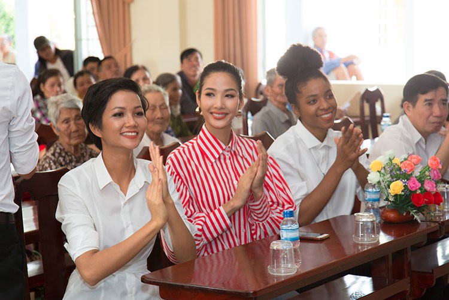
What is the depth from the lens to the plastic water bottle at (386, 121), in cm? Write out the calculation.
Edge pixels: (389, 113), (381, 131)
Actual size parallel to the image plane ~ 15.7 cm
Size in pixels = sqrt((389 - 381)**2 + (131 - 113)**2) = 20 px
Focal length ~ 640 px
Depth = focal length * actual size / size in pixels = 640 * 15.7 / 20 = 502.4 cm
